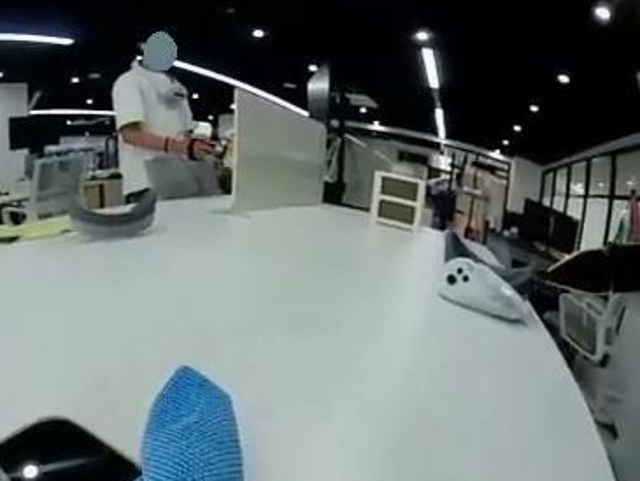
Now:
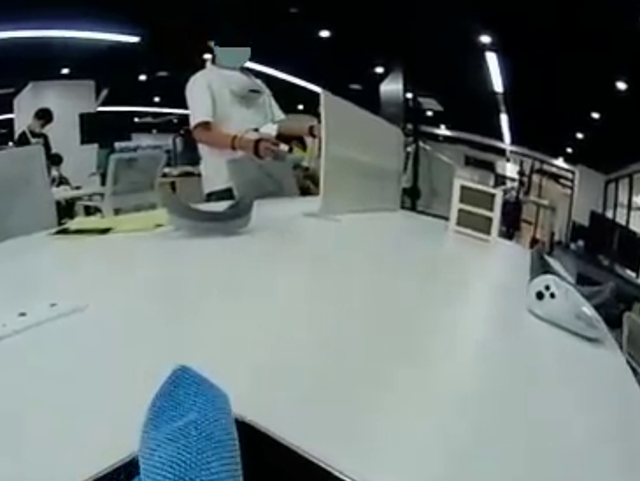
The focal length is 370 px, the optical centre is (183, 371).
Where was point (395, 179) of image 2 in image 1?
[316, 174]
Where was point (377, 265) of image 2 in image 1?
[277, 258]
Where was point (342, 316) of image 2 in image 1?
[222, 310]
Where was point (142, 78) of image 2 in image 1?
[75, 80]
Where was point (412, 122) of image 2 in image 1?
[339, 118]
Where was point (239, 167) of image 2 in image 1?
[161, 168]
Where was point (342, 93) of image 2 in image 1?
[276, 92]
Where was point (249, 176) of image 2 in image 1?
[176, 176]
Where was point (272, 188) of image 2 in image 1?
[195, 188]
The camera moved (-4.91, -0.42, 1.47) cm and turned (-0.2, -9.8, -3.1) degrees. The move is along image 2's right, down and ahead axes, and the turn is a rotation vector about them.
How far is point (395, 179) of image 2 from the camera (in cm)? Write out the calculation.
In image 1: (316, 174)
Lens distortion: too large to triangulate
Depth by eye ≈ 117.3 cm
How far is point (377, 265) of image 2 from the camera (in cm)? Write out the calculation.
In image 1: (277, 258)
Lens distortion: too large to triangulate
Depth by eye ≈ 47.5 cm
